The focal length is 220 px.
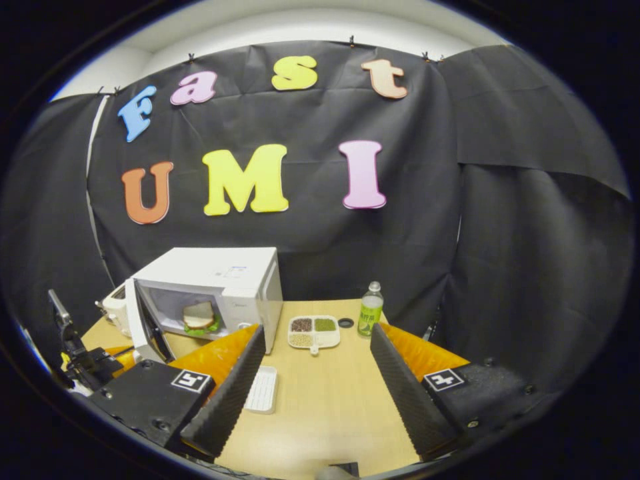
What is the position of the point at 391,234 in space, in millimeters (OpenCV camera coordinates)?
(291, -27, 842)

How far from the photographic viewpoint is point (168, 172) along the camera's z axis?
694 millimetres

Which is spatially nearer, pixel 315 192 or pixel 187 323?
pixel 187 323

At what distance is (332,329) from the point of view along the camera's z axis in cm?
64.1

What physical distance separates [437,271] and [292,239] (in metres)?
0.676

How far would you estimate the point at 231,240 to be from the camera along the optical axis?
0.843 m

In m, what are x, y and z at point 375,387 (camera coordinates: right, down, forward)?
(0.142, 0.411, 0.394)

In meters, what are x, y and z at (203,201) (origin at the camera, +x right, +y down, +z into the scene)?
(-0.480, -0.184, 0.780)

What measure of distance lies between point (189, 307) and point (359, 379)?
1.959 ft

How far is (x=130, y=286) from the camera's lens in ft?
1.375

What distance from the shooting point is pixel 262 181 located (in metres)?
0.797

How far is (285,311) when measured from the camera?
2.478 feet

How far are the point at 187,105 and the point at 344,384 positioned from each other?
1275 millimetres

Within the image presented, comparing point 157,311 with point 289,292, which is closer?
point 157,311

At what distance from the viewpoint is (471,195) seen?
69.2 cm

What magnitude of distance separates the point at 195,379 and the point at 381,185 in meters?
0.842

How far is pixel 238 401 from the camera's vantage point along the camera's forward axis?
2.65 inches

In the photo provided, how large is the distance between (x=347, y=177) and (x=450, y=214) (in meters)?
0.477

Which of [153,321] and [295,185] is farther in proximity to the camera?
[295,185]

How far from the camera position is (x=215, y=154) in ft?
2.428

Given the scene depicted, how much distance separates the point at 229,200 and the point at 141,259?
589 millimetres
